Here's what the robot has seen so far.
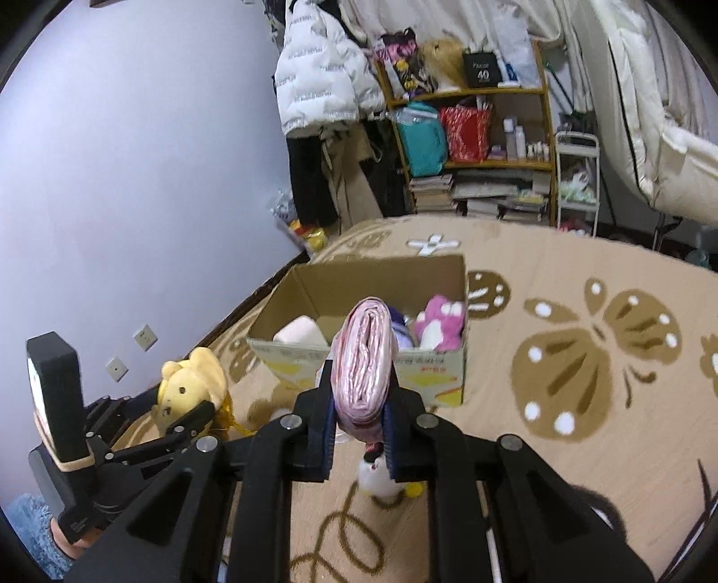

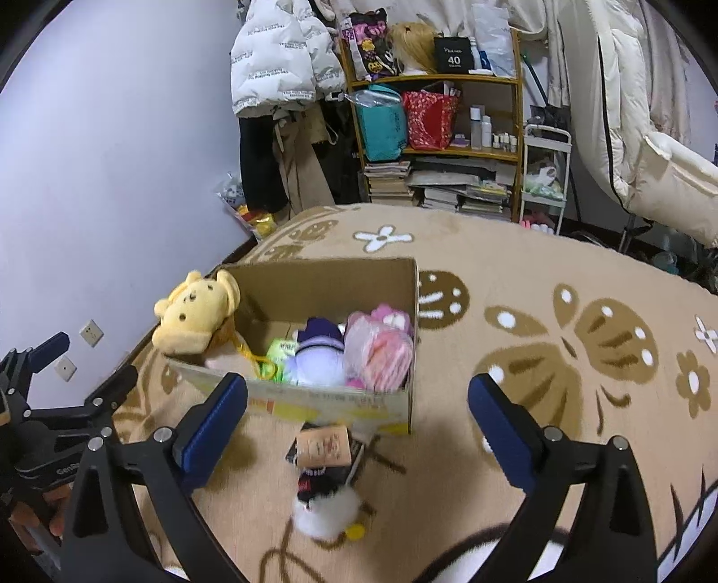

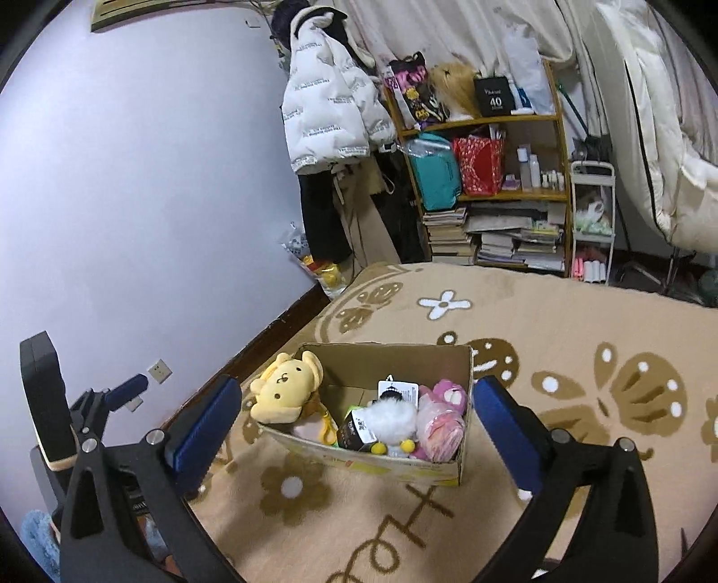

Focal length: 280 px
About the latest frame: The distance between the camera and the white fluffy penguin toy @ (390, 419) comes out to 0.277m.
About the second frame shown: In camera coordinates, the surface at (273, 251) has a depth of 0.566m.
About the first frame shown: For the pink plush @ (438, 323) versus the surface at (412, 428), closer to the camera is the surface at (412, 428).
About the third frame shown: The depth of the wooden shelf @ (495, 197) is 0.988m.
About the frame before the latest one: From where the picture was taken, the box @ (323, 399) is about 0.199m away.
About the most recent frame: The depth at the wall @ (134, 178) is 0.762m.
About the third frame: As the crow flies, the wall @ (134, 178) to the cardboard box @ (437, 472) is 1.291m.
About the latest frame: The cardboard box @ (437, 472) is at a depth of 0.231m.
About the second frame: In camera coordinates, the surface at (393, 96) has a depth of 0.870m.
